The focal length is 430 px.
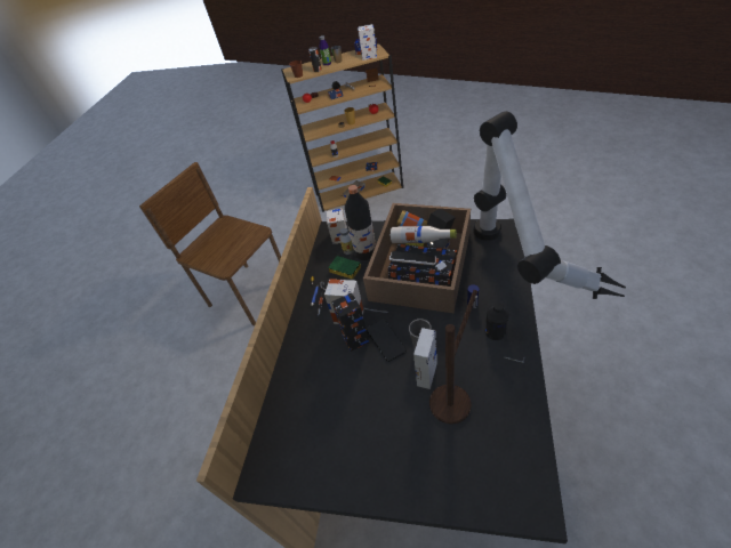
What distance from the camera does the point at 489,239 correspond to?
5.341ft

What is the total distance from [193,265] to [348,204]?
4.381 ft

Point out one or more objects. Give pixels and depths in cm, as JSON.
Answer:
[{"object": "box", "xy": [425, 357], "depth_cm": 114.1}, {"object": "bottle", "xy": [360, 224], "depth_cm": 152.8}, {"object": "phone", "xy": [412, 258], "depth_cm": 148.1}]

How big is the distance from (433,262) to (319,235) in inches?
21.78

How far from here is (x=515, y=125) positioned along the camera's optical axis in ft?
4.349

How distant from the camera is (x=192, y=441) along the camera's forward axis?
221.9cm

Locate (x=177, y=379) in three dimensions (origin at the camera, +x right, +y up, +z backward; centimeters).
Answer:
(-108.5, -61.0, -248.9)

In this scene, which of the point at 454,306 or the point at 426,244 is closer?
the point at 454,306

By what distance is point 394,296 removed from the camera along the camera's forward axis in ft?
4.785

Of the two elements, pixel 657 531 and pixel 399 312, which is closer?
pixel 399 312

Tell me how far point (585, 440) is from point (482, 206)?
122.2 cm

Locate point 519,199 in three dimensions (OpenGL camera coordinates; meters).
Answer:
(0.442, 0.215, -1.241)

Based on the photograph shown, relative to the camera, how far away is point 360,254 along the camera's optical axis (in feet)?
5.380

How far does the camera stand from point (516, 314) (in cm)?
139.6

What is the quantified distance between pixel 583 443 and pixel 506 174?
1374 millimetres

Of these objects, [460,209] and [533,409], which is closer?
[533,409]

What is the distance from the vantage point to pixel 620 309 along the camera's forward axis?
7.815 ft

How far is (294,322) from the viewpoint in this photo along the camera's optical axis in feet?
4.937
